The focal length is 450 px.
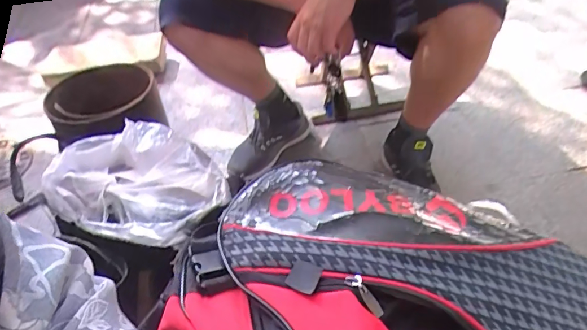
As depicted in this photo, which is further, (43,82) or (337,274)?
(43,82)

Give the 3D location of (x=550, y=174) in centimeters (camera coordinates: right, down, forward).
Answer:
(63.3, 2.4, 110.7)

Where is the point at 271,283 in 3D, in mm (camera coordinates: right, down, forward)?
(-19, 105, 398)

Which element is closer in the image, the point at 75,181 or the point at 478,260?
the point at 478,260

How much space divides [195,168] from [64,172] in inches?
9.06

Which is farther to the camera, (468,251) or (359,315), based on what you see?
(468,251)

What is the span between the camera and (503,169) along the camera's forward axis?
1.144m

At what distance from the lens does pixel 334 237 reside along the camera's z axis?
425 millimetres

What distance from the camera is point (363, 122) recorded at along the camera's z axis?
1.591m

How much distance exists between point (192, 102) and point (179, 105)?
0.049 m

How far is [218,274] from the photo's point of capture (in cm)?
43.5

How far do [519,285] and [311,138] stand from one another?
1.035 metres

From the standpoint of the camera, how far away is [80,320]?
30.6cm

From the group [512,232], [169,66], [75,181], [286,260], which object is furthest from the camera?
[169,66]

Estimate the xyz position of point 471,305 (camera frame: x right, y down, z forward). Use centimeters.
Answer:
(15.2, 12.0, 38.3)

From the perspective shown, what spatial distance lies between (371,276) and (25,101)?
1609 mm

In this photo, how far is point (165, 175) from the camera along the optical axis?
0.844 m

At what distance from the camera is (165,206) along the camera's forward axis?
2.534ft

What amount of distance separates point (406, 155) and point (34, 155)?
102.6 cm

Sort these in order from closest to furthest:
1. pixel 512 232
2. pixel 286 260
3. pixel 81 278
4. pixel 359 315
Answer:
pixel 81 278 < pixel 359 315 < pixel 286 260 < pixel 512 232

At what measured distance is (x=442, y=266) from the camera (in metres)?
0.404

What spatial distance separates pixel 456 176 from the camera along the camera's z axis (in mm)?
1151
